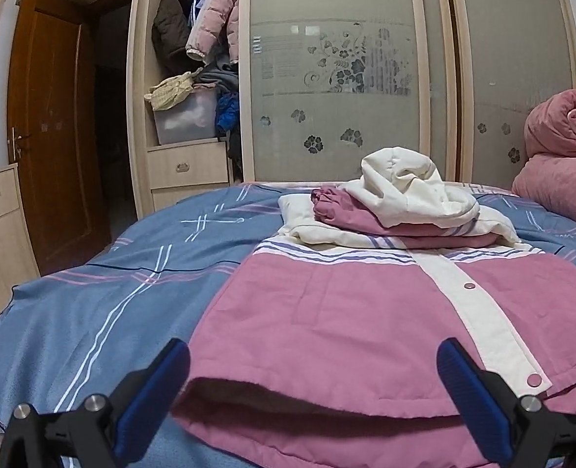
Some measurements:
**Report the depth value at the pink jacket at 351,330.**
Depth: 25.5 cm.

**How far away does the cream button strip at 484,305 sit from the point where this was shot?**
It's about 27.7 cm away.

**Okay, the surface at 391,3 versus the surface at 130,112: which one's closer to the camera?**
The surface at 391,3 is in front.

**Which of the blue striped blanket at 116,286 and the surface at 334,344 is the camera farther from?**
Probably the blue striped blanket at 116,286.

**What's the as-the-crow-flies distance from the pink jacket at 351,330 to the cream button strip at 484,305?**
It's about 16.2 cm.

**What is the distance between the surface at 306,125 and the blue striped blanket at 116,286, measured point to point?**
Close to 105.7 cm.

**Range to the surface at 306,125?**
123.5 cm or so.

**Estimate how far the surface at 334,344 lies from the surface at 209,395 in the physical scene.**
Best guess: 11.0 cm.

